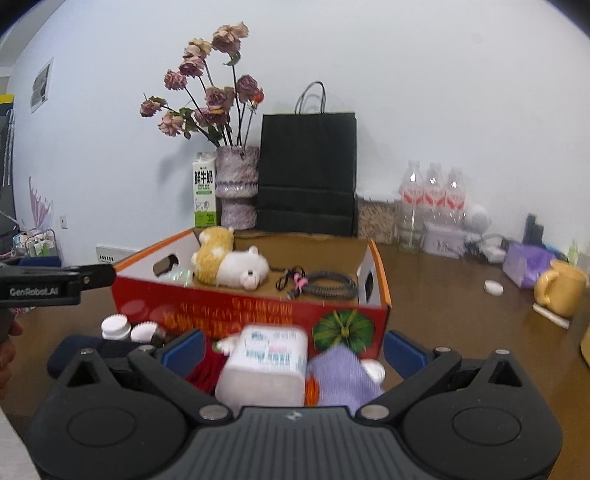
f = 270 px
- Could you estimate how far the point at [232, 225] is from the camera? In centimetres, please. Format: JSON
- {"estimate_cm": 77.0}
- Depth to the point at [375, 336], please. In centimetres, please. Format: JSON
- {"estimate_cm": 24.7}
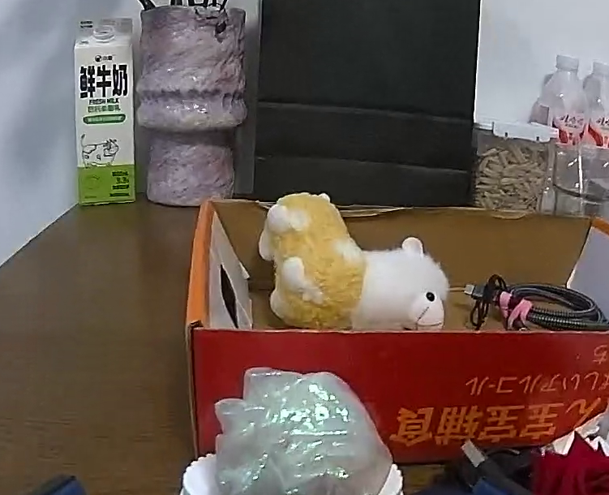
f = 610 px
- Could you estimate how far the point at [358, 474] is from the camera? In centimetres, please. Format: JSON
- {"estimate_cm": 19.5}
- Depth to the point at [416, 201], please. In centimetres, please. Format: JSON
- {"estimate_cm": 72.2}
